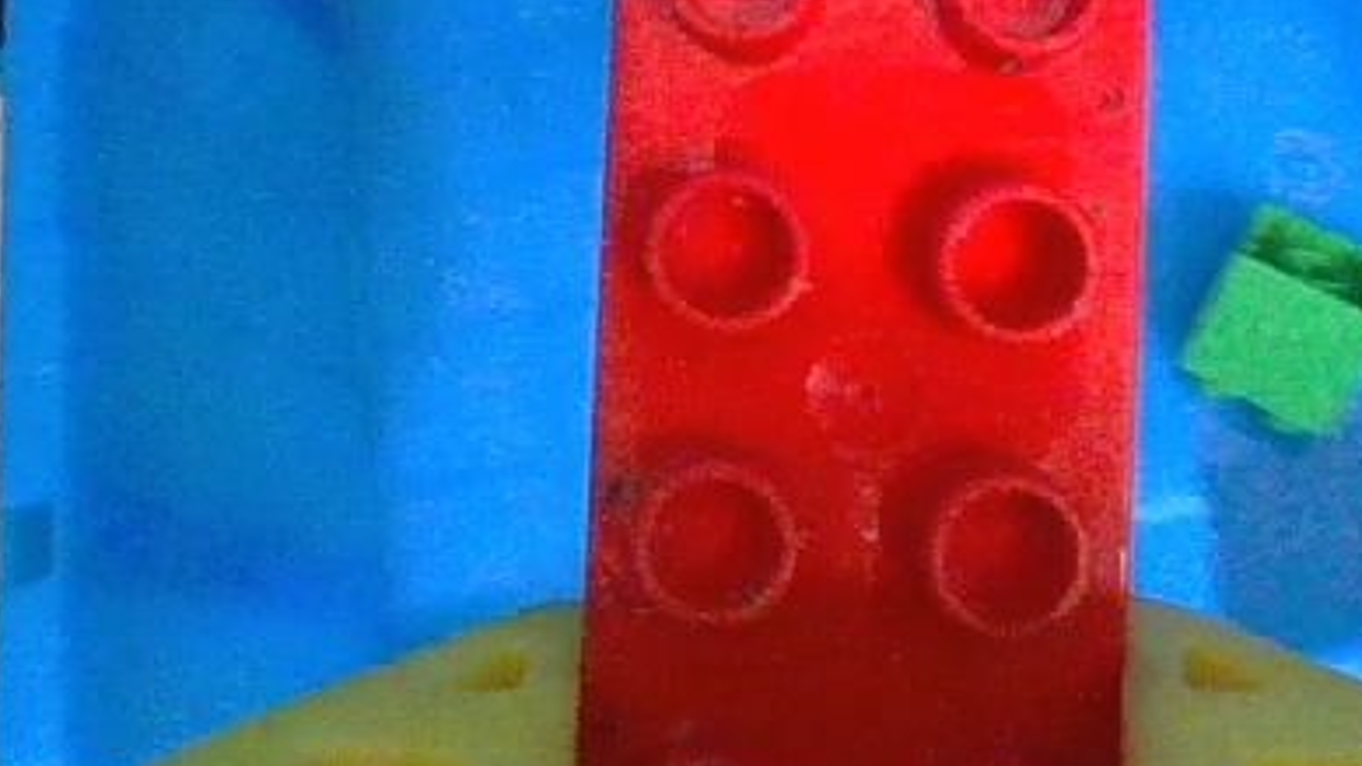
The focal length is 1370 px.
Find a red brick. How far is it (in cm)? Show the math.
Pixel: (863, 396)
Edges: (598, 390), (1133, 413)
Size in the image = sqrt((1133 - 598)**2 + (413 - 390)**2) = 535 px
Real size ~ 3.0 cm
Distance = focal length * real size / size in the image = 1370 * 3.0 / 535 = 7.7 cm
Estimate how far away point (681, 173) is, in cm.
7.8
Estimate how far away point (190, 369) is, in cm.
23.6
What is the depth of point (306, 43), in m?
0.316
